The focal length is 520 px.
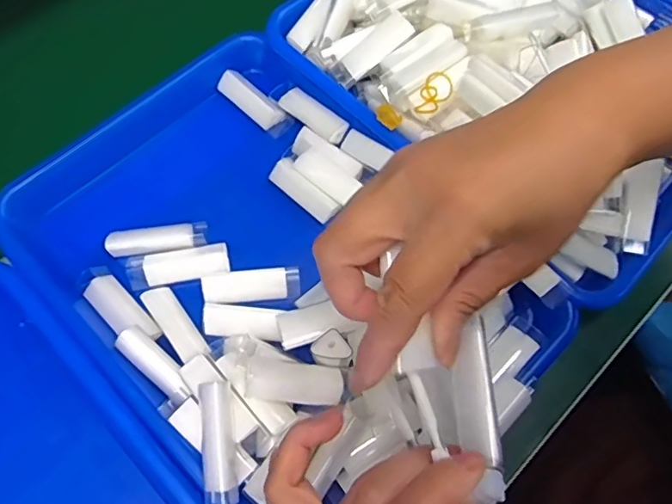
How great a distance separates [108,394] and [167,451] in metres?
0.05

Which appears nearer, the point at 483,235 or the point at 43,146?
the point at 483,235

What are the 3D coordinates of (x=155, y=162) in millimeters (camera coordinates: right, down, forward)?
(-142, -70, 407)

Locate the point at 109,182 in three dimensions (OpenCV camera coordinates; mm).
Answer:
(-171, -52, 392)

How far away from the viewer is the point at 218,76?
16.25 inches

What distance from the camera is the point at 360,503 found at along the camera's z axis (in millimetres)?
192

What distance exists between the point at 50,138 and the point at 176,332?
0.99m

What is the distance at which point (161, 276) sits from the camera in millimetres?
347

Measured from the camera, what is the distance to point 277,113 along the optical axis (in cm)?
39.7

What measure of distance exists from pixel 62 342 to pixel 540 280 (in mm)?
297

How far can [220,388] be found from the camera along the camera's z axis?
0.933ft

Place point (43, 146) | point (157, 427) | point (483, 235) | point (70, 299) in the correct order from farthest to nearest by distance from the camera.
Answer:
point (43, 146)
point (70, 299)
point (157, 427)
point (483, 235)

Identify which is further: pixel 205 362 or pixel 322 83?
pixel 322 83

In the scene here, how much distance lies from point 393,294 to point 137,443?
193mm

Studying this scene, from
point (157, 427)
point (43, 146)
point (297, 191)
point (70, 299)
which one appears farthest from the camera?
point (43, 146)

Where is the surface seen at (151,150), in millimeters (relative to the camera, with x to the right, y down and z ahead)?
(-145, -80, 407)

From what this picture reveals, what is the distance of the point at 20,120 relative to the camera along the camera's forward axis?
108.6 centimetres

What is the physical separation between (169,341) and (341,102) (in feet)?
0.68

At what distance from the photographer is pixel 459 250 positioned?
7.12 inches

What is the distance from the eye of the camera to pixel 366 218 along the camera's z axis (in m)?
0.20

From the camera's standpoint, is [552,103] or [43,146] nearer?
[552,103]

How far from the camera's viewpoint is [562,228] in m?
0.19

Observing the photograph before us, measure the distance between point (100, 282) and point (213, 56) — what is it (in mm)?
194
